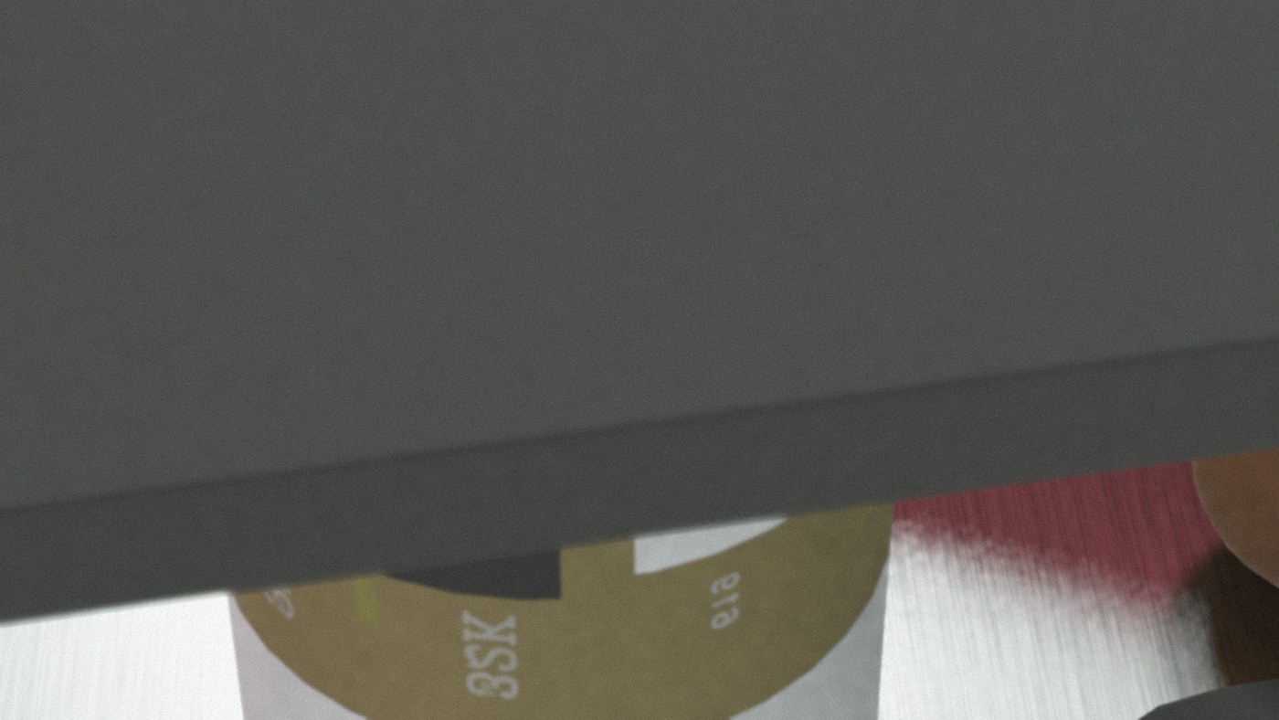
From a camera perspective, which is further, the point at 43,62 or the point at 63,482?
the point at 63,482

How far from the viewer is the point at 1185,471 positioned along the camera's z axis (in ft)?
1.35

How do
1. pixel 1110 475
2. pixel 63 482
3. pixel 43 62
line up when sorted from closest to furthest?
pixel 43 62
pixel 63 482
pixel 1110 475

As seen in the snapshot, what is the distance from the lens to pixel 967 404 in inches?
8.13

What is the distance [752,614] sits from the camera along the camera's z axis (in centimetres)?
31.8

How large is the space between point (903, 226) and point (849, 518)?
0.428ft

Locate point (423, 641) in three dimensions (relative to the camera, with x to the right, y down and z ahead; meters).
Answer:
(-0.022, 0.028, 0.314)

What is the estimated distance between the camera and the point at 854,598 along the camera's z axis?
33.3 centimetres

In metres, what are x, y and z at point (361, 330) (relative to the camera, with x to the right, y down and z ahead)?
(-0.017, -0.002, 0.191)

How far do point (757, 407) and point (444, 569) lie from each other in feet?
0.35

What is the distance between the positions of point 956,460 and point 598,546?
97 mm

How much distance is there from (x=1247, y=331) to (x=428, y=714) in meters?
0.14

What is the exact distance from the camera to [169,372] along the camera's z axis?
0.19 metres

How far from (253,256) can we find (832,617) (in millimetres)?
154

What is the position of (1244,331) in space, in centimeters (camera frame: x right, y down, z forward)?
(4.0, -0.2, 20.6)

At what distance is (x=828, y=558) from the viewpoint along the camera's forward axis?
1.058ft

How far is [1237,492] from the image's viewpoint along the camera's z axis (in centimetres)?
37.6

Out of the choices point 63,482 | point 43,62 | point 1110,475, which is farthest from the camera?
point 1110,475

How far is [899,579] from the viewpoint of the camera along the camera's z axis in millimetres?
397

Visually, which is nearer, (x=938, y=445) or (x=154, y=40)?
(x=154, y=40)

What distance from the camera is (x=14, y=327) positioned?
0.611 feet

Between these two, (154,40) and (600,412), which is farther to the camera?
(600,412)
